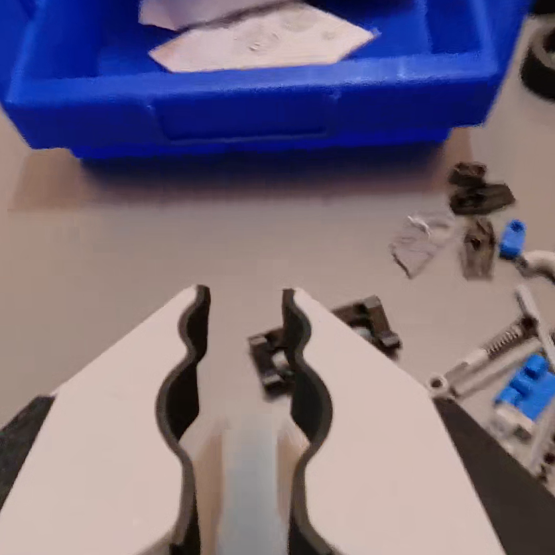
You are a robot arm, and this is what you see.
Between the spot at pixel (148, 171) and the spot at pixel (140, 433), the lens is nearest to the spot at pixel (140, 433).
The 3D distance between the spot at pixel (333, 172) and the spot at pixel (125, 274) comes to 11 centimeters.
Between the spot at pixel (362, 485) and the spot at pixel (125, 274), the lens is nearest to the spot at pixel (362, 485).
In this photo, of the spot at pixel (333, 172) and the spot at pixel (378, 106), the one closer to the camera is the spot at pixel (378, 106).
The camera depth at the spot at pixel (54, 211) is 27 centimeters.
The 3D distance between the spot at pixel (54, 211) and the spot at pixel (140, 433) comes to 21 centimeters.
Measured in 3D, the distance from the spot at pixel (362, 485) to the spot at pixel (148, 171) is 23 centimeters.
